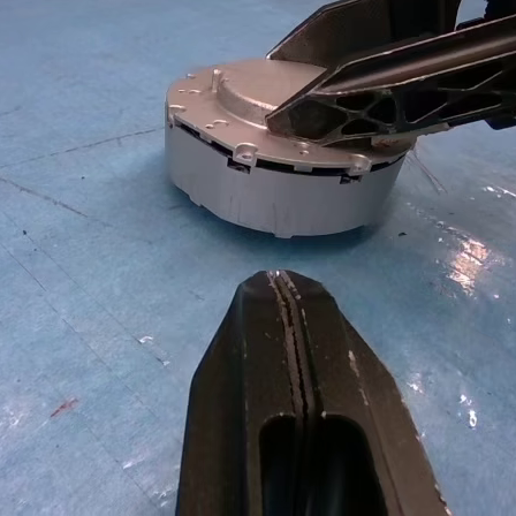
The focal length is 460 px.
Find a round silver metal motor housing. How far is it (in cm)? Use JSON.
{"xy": [266, 182], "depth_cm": 14.6}
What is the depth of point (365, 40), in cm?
17.6
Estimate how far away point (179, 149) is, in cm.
16.2
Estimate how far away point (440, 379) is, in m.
0.137
